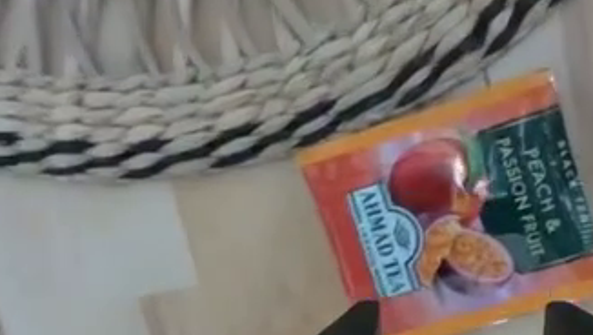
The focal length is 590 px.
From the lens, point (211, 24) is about 18.5cm away.
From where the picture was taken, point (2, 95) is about 20.3cm away.
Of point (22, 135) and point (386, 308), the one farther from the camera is point (22, 135).
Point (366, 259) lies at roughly 17.5cm from the camera.
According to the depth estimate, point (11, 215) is 20.8cm from the camera.
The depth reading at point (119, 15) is 19.4cm.
